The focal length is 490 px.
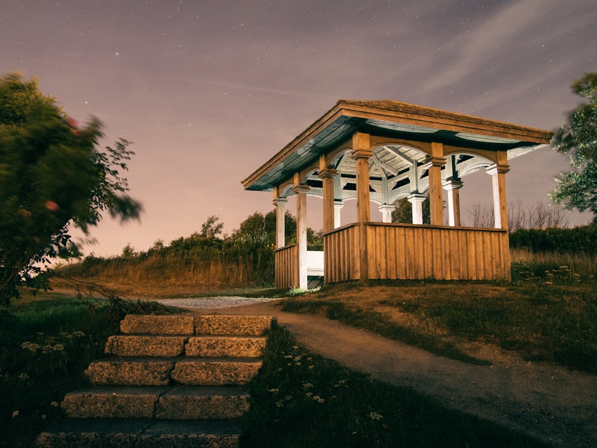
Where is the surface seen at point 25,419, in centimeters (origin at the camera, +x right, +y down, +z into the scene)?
(-239, 171, 432)

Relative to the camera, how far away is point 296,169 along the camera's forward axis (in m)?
13.5

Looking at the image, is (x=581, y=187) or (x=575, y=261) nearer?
(x=575, y=261)

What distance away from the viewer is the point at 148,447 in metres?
3.97

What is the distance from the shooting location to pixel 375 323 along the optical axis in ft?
22.7

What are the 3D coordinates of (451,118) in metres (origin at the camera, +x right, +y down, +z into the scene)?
(3.24, -2.24, 10.35)

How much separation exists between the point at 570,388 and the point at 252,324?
3476 millimetres

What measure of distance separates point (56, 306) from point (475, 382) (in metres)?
8.21

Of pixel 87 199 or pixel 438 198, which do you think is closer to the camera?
pixel 87 199

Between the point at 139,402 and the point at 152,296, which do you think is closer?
the point at 139,402

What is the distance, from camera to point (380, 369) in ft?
17.0

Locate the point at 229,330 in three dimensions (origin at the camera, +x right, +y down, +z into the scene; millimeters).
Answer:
(-844, 1311, 6031)

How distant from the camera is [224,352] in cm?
550

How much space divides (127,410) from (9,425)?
96cm

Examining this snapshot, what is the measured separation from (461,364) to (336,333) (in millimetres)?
1845

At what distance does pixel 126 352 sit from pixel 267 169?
28.2ft

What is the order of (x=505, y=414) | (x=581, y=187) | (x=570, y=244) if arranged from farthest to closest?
(x=581, y=187)
(x=570, y=244)
(x=505, y=414)

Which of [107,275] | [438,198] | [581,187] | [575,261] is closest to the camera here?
[438,198]

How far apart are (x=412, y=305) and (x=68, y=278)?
4.87 m

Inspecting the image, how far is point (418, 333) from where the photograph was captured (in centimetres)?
632

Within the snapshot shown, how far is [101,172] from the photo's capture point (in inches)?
239

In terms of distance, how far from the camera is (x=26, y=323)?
6.65 meters

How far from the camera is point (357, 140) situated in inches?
402
